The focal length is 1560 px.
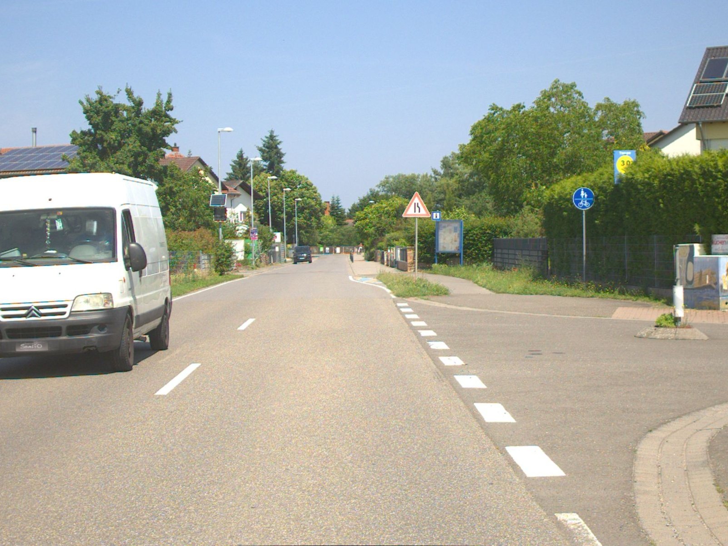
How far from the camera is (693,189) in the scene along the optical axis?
3540cm

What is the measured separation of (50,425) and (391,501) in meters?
4.70

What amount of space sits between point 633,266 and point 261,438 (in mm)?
29500

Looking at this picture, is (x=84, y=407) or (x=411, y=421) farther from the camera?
(x=84, y=407)

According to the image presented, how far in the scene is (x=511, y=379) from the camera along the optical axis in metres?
17.2

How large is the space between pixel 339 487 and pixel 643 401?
6010mm

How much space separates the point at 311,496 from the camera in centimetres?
932

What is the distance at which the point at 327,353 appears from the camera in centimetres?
2083

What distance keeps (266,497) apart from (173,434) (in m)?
3.09

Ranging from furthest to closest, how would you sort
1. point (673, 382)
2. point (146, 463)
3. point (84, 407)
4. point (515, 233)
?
1. point (515, 233)
2. point (673, 382)
3. point (84, 407)
4. point (146, 463)

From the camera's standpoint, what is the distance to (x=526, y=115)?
79.4m

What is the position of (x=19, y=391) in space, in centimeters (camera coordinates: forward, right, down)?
(1624, -360, 123)

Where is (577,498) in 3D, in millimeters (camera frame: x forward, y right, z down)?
(9255, 1263, 1327)

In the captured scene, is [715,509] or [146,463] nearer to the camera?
[715,509]

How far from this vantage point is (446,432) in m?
12.4

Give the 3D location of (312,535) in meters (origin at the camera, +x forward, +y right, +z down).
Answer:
(8.11, -0.27, 1.36)

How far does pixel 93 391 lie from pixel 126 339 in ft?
8.88

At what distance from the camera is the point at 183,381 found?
54.9ft

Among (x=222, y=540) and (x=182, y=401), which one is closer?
(x=222, y=540)

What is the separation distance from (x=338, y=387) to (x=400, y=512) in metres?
7.41

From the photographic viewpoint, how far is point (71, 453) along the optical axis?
11082mm

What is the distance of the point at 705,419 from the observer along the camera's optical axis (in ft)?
44.6

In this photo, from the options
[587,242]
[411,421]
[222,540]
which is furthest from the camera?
[587,242]
